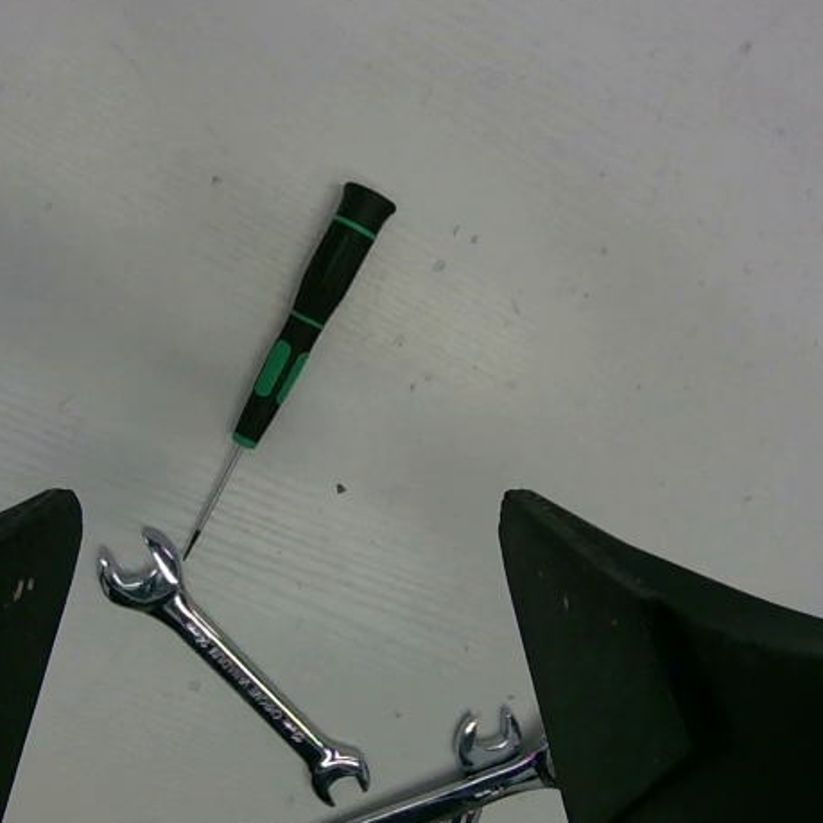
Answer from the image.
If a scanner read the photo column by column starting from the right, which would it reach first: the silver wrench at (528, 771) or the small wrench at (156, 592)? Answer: the silver wrench
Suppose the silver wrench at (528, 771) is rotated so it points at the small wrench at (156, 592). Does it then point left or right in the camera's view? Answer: left
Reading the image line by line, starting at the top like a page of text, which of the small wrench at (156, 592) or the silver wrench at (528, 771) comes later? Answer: the silver wrench
